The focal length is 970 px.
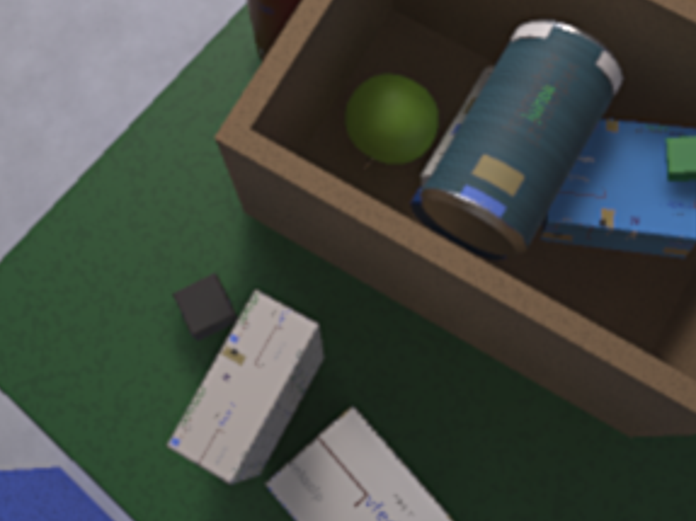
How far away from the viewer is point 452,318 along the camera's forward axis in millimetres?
619

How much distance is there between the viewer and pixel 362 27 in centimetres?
64.9

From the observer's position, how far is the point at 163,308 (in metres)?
0.670

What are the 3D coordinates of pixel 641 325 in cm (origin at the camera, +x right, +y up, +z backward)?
(19.6, -4.3, -66.8)

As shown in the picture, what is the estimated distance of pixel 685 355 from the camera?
586mm

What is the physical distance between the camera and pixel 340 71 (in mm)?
659

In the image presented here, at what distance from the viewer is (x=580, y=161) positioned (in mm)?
580

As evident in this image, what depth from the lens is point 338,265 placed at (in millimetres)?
669

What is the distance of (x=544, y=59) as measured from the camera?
533 mm

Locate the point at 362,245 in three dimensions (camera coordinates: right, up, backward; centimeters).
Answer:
(0.8, 0.9, -56.4)

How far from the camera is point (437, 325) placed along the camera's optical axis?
670 millimetres

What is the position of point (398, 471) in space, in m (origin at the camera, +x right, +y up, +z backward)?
(0.029, -0.123, -0.574)
